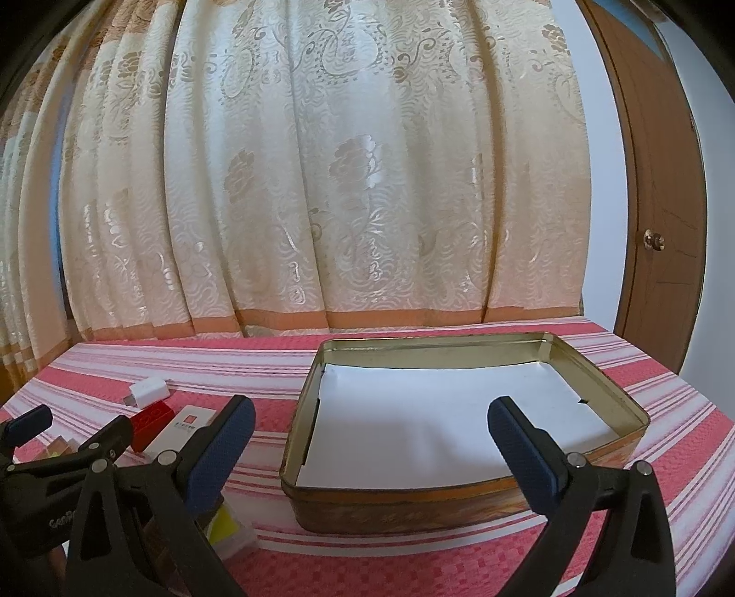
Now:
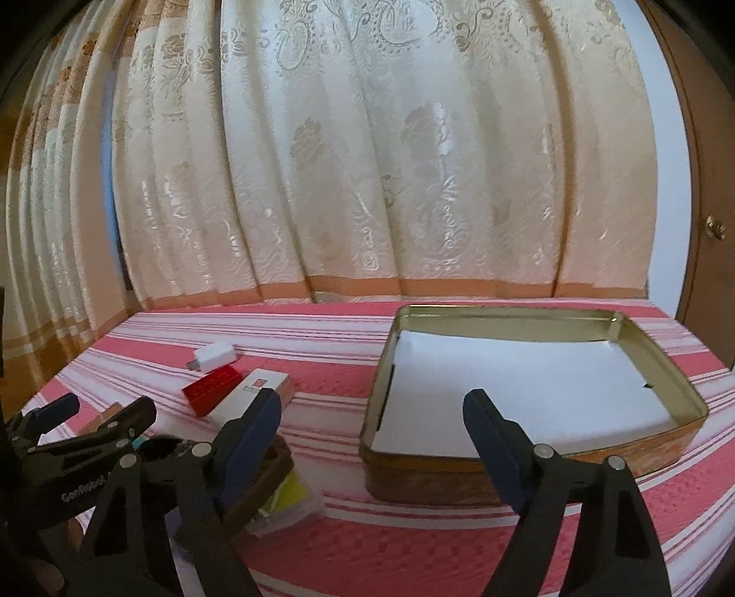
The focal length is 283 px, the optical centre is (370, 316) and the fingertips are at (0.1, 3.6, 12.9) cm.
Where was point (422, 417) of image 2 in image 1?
[347, 450]
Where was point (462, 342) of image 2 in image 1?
[388, 373]
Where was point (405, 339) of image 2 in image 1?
[329, 372]
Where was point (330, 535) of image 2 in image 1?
[265, 567]
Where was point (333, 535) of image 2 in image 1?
[269, 566]
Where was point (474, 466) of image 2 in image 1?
[396, 498]
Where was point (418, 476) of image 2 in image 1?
[339, 508]
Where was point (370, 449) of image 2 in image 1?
[290, 485]
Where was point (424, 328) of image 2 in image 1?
[348, 361]
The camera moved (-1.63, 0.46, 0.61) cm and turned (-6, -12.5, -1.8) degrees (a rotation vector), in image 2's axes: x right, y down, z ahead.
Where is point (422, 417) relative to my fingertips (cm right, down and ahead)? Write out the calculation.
Same point in image 1: (347, 450)
Lens distortion: too large to triangulate
Depth ≈ 21.5 cm
Right of the camera ≈ 4.1 cm
Down from the camera ≈ 8.2 cm
From the fingertips = (right, down, depth) - fingertips = (4.1, 8.2, 21.5) - (0.1, 3.6, 12.9) = (4.0, 4.6, 8.6) cm
Between the fingers? no
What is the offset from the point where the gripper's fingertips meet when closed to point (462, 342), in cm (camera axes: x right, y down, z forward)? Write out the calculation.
Same point in image 1: (388, 373)
Lens distortion: too large to triangulate
Depth ≈ 30.1 cm
Right of the camera ≈ 10.1 cm
Down from the camera ≈ 3.0 cm
From the fingertips = (right, down, depth) - fingertips = (10.1, 3.0, 30.1) - (0.1, 3.6, 12.9) = (10.0, -0.6, 17.2) cm
Between the fingers? no
